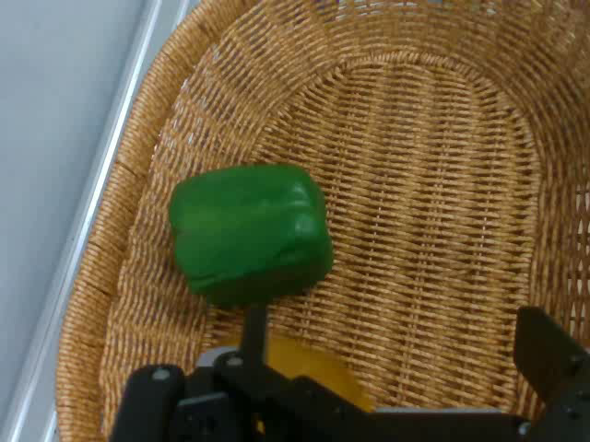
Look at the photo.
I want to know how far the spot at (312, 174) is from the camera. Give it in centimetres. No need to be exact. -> Roughly 35 centimetres from the viewpoint.
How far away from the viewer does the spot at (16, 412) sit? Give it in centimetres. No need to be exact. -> The camera is 36 centimetres from the spot at (16, 412).
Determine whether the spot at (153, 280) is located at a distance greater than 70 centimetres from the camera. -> nope
